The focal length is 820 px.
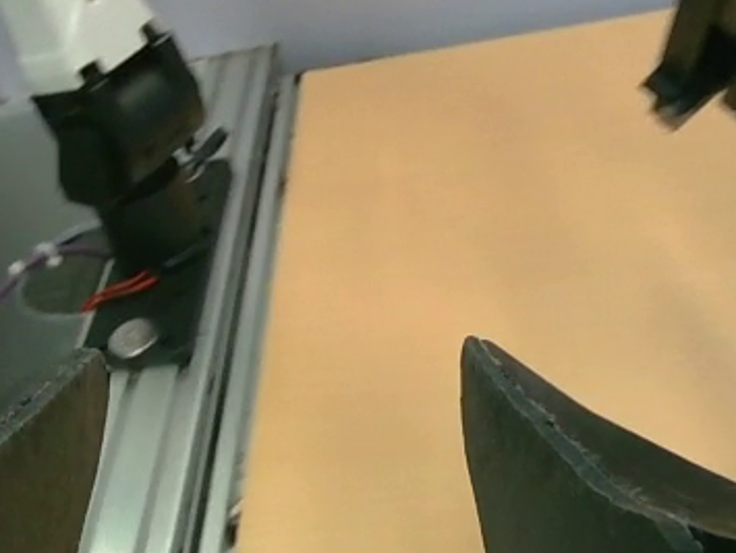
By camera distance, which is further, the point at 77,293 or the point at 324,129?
the point at 324,129

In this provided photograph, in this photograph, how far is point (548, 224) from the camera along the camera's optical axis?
492mm

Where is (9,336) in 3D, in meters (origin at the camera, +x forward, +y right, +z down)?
(0.511, -0.230, 0.039)

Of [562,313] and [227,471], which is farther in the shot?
[562,313]

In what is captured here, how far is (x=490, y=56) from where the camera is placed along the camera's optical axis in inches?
25.66

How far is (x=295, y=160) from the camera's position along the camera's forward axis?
0.596 metres

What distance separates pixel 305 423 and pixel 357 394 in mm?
30

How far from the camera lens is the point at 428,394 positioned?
41.5 cm

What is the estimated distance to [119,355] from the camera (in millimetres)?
466

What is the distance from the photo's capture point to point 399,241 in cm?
50.7

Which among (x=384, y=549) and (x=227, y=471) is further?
(x=227, y=471)

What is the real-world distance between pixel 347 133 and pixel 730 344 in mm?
311

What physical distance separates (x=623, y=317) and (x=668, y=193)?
105mm

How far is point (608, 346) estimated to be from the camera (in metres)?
0.416

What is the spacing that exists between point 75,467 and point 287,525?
26.6 cm

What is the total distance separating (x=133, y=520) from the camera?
390 mm

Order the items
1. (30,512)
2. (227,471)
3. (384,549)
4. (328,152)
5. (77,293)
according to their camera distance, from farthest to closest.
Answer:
1. (328,152)
2. (77,293)
3. (227,471)
4. (384,549)
5. (30,512)

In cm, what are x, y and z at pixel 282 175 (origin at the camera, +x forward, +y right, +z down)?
(58.7, -6.2, -7.3)

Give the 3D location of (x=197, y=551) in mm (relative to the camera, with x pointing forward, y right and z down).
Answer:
(377, -79, 128)

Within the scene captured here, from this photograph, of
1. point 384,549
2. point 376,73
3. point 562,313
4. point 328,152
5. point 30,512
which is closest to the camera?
point 30,512

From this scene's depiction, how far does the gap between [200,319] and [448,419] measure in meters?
0.166

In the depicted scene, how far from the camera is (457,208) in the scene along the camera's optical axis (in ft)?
1.705

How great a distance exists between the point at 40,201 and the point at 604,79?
0.433m
